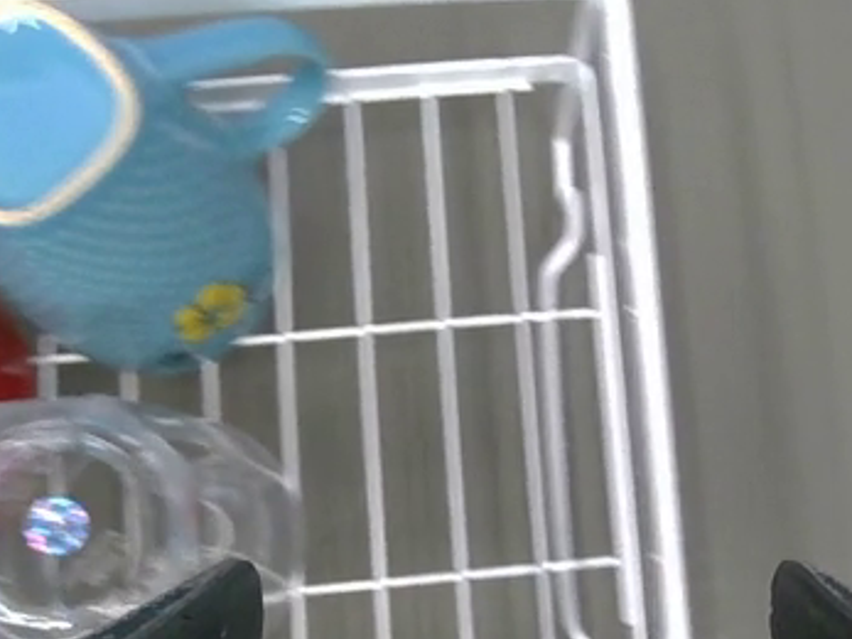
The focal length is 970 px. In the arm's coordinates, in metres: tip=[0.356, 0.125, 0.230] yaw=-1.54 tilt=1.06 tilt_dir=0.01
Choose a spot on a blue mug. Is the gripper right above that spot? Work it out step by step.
Blue mug: at (109, 202)
Spot straight below the gripper: (496, 610)
Error right in the image ≈ -0.095 m
Error up in the image ≈ 0.090 m
Image right, in the arm's axes = (cos(yaw), sin(yaw)) = (cos(-1.54), sin(-1.54)) = (0.031, -1.000)
Image up, in the arm's axes = (-sin(yaw), cos(yaw)) = (1.000, 0.031)
Move = error right × image right + error up × image up = -0.095 × (0.031, -1.000) + 0.090 × (1.000, 0.031) = (0.087, 0.098) m
New position = tip + move = (0.356, 0.125) + (0.087, 0.098) = (0.443, 0.223) m
Distance to move = √(0.087² + 0.098²) = 0.131 m
Lined up (within 0.02 m)? 0.131 ≥ 0.02, so no
